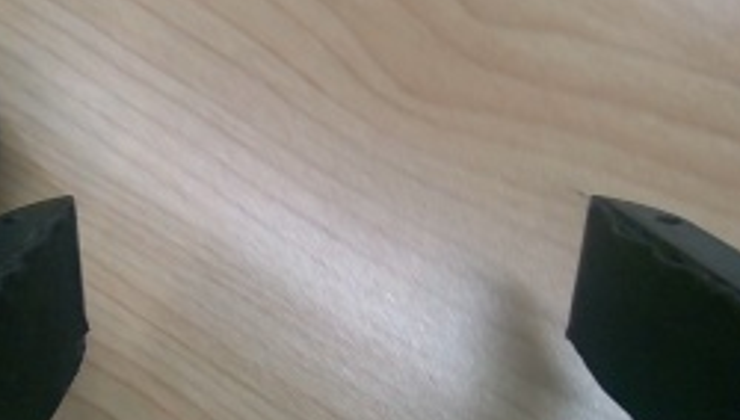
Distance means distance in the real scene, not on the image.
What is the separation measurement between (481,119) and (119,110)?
0.080m

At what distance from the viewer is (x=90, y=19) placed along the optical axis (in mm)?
145

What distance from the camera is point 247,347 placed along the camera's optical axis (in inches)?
4.88

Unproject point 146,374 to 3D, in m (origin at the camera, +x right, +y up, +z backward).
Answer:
(-0.043, -0.032, -0.120)

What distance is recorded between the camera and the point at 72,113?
0.137 m

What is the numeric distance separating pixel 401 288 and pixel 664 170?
0.202 feet

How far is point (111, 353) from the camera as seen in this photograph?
121 millimetres

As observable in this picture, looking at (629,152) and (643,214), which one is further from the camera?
(629,152)

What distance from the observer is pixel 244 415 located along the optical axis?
120mm

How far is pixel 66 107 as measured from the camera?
13.7 centimetres

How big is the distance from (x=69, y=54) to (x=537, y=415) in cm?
12.6

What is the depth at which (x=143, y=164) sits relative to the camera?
134mm

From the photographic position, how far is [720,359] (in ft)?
0.253

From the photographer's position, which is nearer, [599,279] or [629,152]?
[599,279]

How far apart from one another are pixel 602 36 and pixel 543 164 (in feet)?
0.119

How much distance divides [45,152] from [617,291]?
0.114 meters

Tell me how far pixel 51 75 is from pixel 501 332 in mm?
113

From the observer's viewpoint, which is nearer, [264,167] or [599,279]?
[599,279]

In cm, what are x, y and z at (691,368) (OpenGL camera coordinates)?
(3.7, -1.8, -8.2)

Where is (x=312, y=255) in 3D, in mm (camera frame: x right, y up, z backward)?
(-12, -9, -131)

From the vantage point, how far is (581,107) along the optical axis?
0.487 ft
